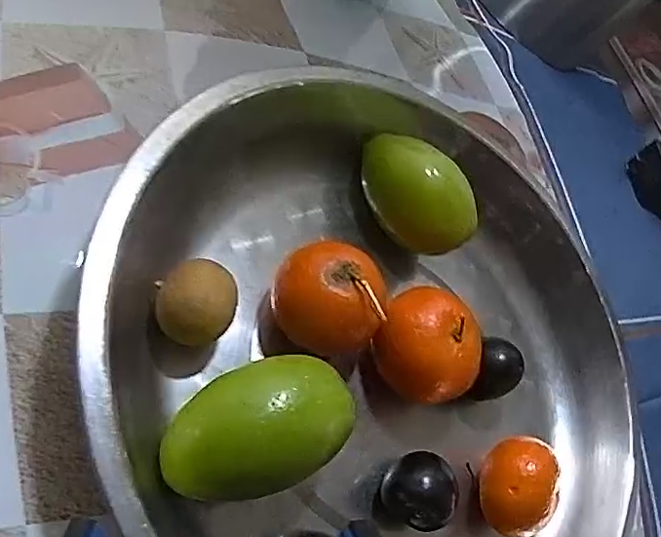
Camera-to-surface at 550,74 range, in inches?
About 16.5 inches
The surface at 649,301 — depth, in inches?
About 14.2 inches
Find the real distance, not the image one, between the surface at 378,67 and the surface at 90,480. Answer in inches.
About 9.4 inches
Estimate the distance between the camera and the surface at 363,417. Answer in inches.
About 8.0 inches
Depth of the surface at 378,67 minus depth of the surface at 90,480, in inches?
About 5.9 inches
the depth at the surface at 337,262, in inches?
About 7.3 inches
